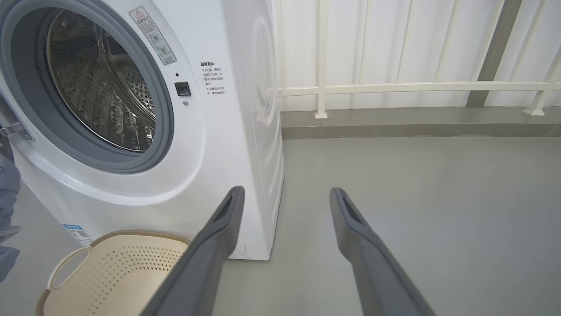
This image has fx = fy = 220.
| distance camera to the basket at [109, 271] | 52.6 centimeters |
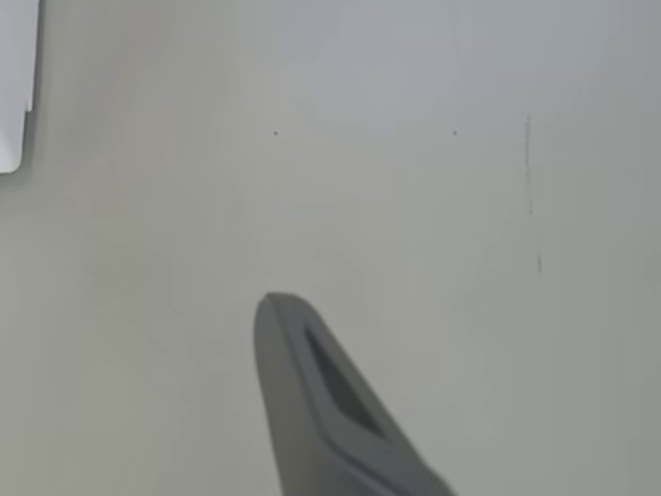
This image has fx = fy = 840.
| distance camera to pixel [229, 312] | 37.3 centimeters |
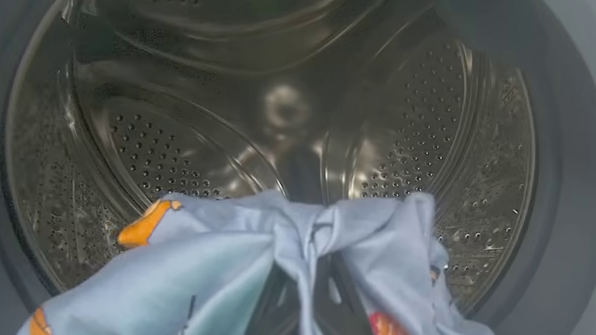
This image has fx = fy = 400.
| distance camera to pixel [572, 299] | 16.8 centimeters |
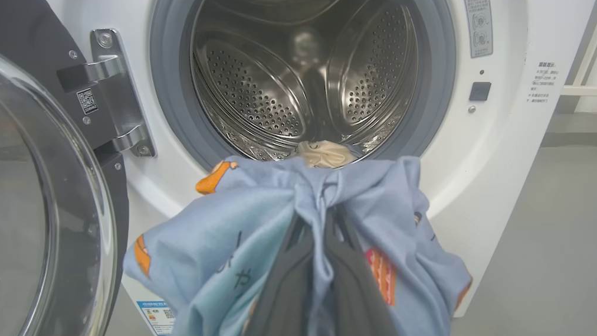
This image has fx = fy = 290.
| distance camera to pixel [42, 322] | 24.3 centimeters |
